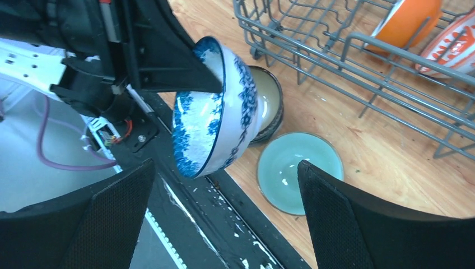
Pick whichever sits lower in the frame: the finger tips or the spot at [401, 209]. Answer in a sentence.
The spot at [401, 209] is lower in the frame.
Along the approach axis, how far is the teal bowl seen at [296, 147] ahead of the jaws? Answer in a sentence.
Ignoring sideways offset, the teal bowl seen at [296, 147] is ahead of the fingertips along the tool axis by 0.139 m.
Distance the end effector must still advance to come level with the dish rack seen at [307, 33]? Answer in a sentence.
Looking down the gripper's axis, the fingertips are behind the dish rack by 0.362 m.
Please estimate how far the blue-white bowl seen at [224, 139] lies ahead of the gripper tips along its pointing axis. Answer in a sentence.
Ignoring sideways offset, the blue-white bowl seen at [224, 139] is ahead of the fingertips along the tool axis by 0.020 m.
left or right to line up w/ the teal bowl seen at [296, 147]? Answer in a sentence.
The lateral correction needed for the teal bowl seen at [296, 147] is to the right.
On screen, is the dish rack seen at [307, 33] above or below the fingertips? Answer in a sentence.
In the picture, the dish rack seen at [307, 33] is above the fingertips.
